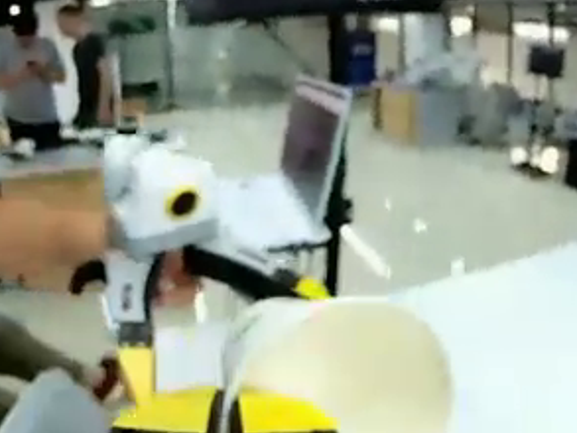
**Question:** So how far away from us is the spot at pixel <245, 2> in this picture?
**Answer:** Roughly 70.4 cm.

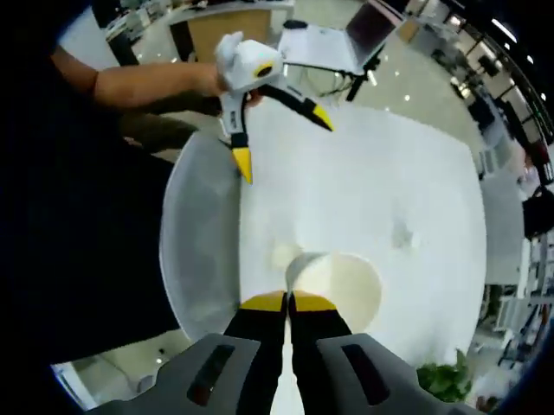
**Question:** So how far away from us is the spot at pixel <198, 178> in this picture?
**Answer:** Roughly 35.2 cm.

